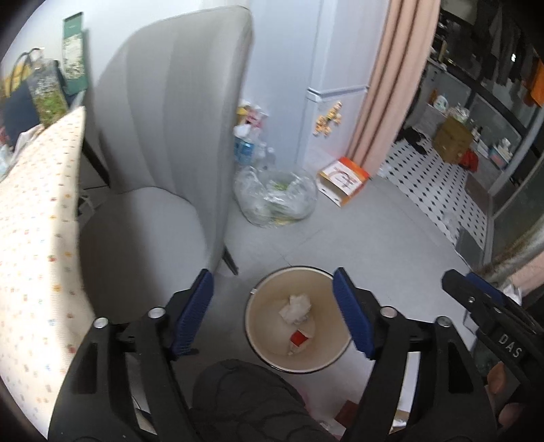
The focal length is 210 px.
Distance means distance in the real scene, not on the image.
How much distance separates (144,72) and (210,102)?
28.6cm

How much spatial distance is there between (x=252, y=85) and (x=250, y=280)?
0.908 metres

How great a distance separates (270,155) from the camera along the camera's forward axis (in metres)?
1.016

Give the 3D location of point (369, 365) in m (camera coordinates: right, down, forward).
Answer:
(0.411, 0.624, 0.645)

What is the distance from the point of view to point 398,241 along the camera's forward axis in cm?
100.3

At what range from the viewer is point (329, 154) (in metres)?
1.055

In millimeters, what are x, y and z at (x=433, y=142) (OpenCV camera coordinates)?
(1804, -833, 1709)

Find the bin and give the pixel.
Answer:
(269, 354)

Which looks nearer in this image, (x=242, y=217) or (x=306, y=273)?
(x=306, y=273)

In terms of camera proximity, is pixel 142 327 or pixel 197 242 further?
pixel 197 242

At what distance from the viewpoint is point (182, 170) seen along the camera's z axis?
442mm

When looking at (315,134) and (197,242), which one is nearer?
(197,242)

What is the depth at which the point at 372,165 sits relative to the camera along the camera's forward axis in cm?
111.9

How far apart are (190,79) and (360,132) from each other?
1038 mm

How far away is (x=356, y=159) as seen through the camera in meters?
1.171

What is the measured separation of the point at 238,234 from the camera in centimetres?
95.9

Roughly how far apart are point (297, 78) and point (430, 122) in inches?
85.30

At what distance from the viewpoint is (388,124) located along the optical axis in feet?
2.897
